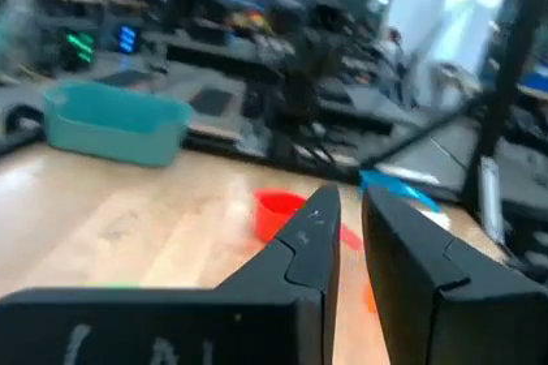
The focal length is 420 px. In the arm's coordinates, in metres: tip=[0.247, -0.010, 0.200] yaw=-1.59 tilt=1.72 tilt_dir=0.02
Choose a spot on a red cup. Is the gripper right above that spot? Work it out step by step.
Red cup: at (277, 202)
Spot straight below the gripper: below the picture
Offset right in the picture ≈ -0.018 m
Offset up in the picture ≈ 0.409 m
Picture right, in the arm's axes = (cos(yaw), sin(yaw)) = (cos(-1.59), sin(-1.59)) = (-0.019, -1.000)
Picture up, in the arm's axes = (-sin(yaw), cos(yaw)) = (1.000, -0.019)
Move = offset right * picture right + offset up * picture up = -0.018 * (-0.019, -1.000) + 0.409 * (1.000, -0.019) = (0.409, 0.010) m
Goal = tip + move = (0.247, -0.010) + (0.409, 0.010) = (0.656, 0.000) m
Length of the move = sqrt(0.409^2 + 0.010^2) = 0.409 m
Lined up (within 0.02 m)? 0.409 >= 0.02, so no
